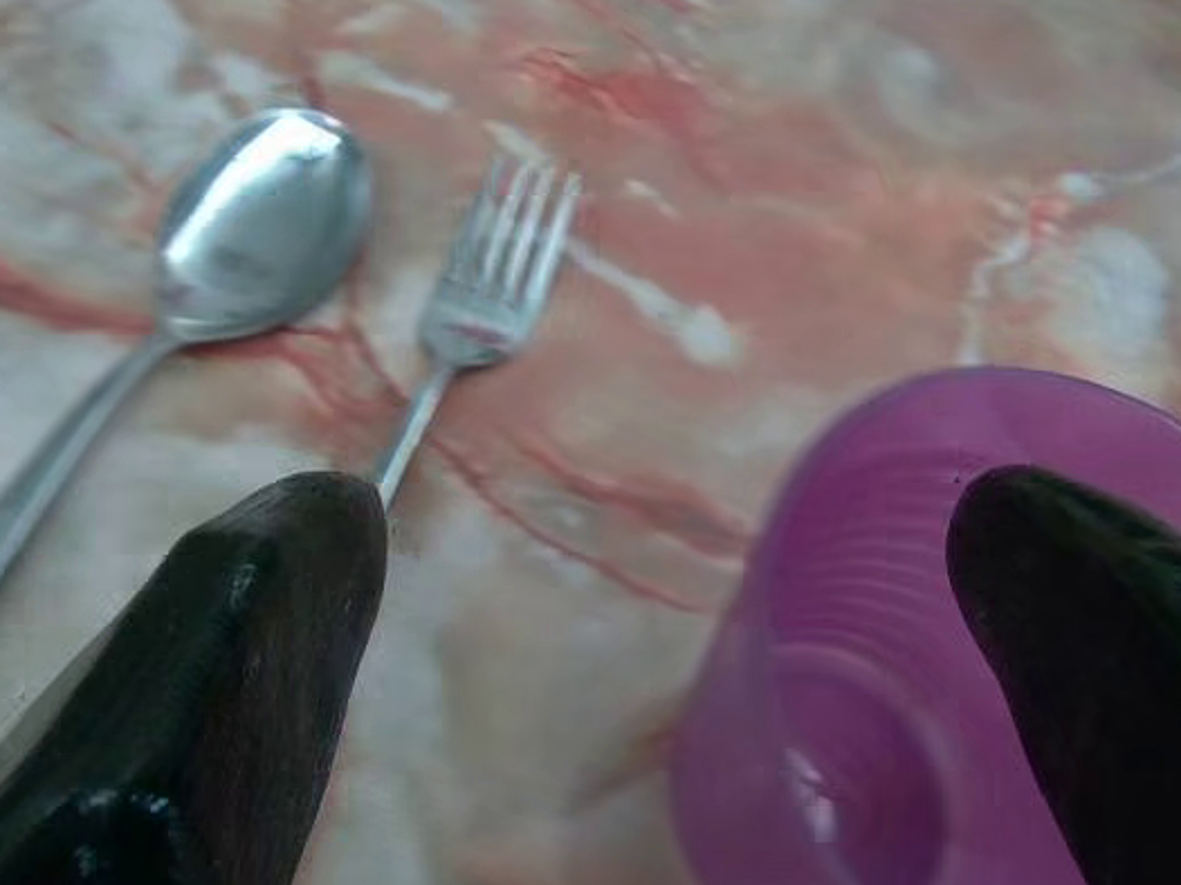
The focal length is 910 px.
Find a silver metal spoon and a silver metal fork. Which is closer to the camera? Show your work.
Silver metal spoon: pixel (176, 313), depth ~ 18.4 cm
Silver metal fork: pixel (486, 313), depth ~ 20.5 cm
Depths: 18.4 < 20.5
Answer: silver metal spoon
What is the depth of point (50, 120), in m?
0.217
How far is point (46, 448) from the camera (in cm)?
17.3
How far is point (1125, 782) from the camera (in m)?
0.073
